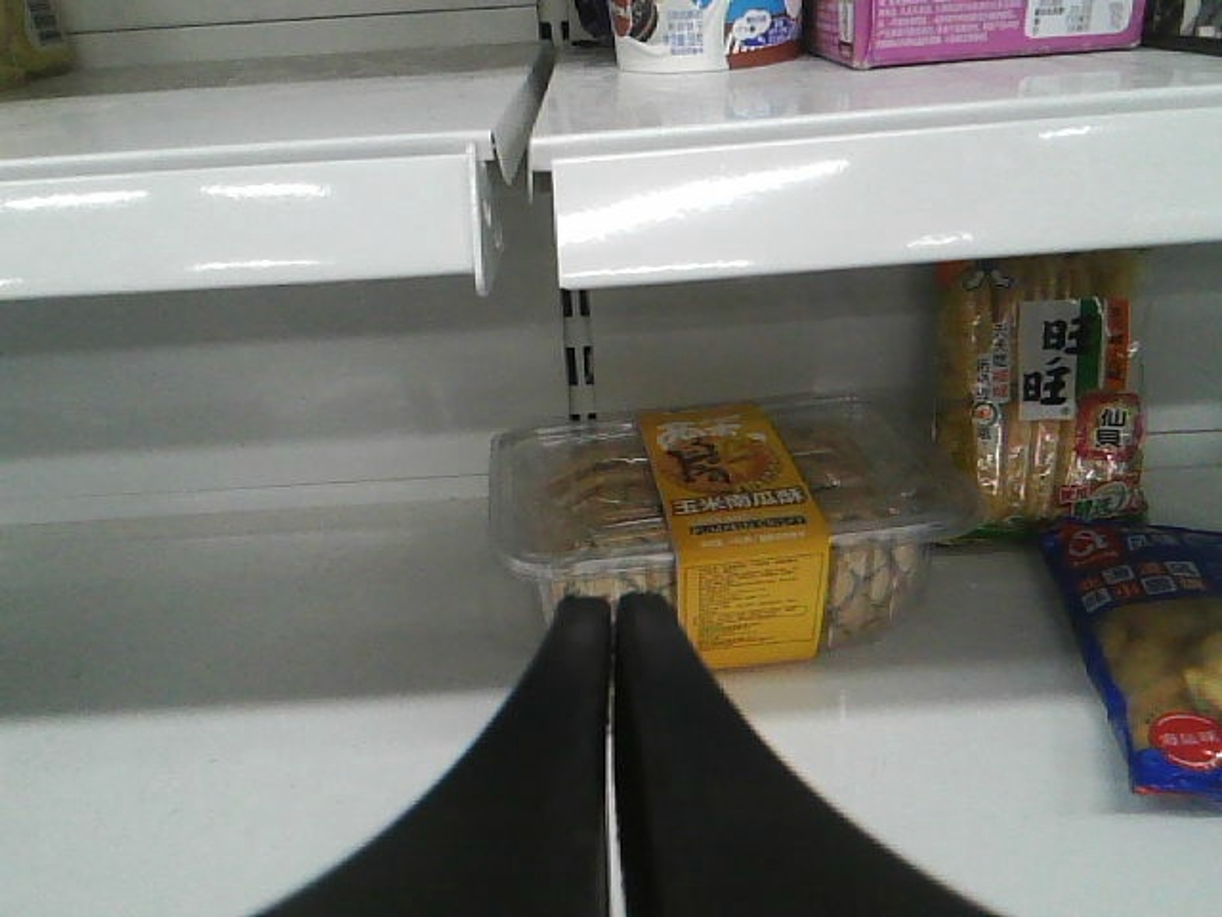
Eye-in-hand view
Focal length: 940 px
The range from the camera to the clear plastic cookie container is 0.476 m.
